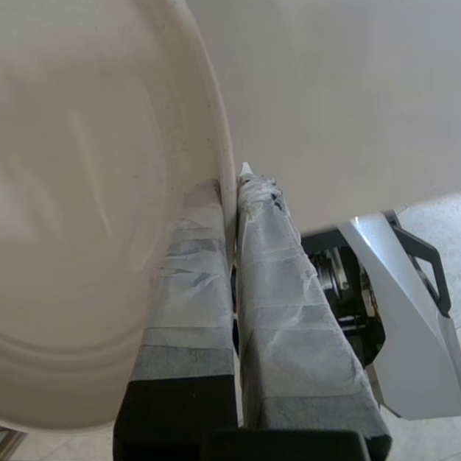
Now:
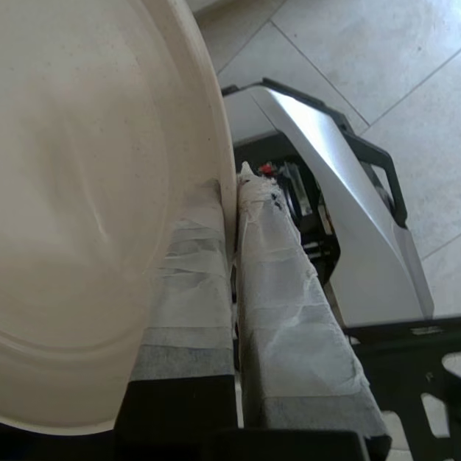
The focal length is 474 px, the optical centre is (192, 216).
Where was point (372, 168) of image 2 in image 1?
[417, 259]
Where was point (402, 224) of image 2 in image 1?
[445, 313]
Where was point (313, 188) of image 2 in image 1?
[355, 269]
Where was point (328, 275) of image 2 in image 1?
[370, 358]
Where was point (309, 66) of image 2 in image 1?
hidden
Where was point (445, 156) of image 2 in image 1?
out of view
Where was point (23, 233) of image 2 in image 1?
out of view
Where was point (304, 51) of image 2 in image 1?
hidden
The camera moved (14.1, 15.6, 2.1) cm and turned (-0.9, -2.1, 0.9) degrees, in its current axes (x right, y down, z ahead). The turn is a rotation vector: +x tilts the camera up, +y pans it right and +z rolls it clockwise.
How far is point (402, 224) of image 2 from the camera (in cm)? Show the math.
In image 1: (445, 313)
Lens distortion: small
Corrected for the turn = (445, 313) rotated by (0.9, 2.1, -0.9) degrees = (468, 303)
Disparity in y = 303 − 224 = 79 px
Pixels from centre = 303 − 216 = 87 px
Depth = (focal length × move down − pixels from centre × move ahead) / disparity = (474 × 15.6 − 87 × 2.1) / 79 = (7394.4 − 182.7) / 79 = 7211.7 / 79 = 91.3 cm
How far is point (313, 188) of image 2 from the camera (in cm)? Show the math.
In image 1: (355, 269)
Lens distortion: small
Corrected for the turn = (355, 269) rotated by (0.9, 2.1, -0.9) degrees = (375, 259)
Disparity in y = 259 − 188 = 71 px
Pixels from centre = 259 − 216 = 43 px
Depth = (focal length × move down − pixels from centre × move ahead) / disparity = (474 × 15.6 − 43 × 2.1) / 71 = (7394.4 − 90.3) / 71 = 7304.1 / 71 = 102.9 cm
